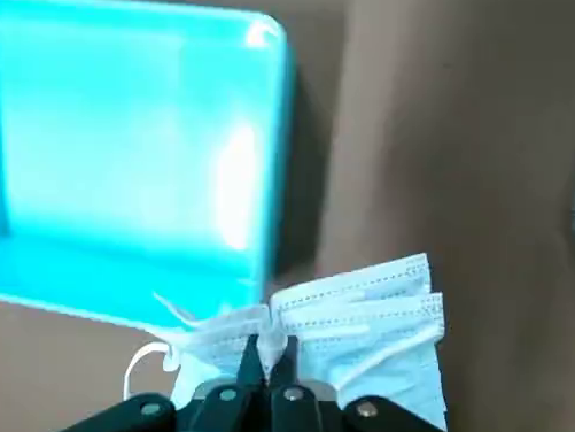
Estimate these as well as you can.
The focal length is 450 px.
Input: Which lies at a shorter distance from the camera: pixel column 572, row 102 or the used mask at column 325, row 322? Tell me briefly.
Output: the used mask at column 325, row 322
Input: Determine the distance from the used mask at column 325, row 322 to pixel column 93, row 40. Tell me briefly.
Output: Roughly 13.8 inches.
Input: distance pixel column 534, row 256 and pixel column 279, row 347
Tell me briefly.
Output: approx 12.3 inches
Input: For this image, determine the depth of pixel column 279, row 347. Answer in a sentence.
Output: Pixel column 279, row 347 sits about 5.5 inches away.
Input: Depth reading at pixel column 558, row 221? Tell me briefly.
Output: Roughly 14.1 inches from the viewpoint.
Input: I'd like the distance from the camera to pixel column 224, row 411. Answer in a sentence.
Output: It's about 4.0 inches away.
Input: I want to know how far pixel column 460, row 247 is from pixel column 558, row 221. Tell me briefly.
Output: Looks like 3.1 inches.
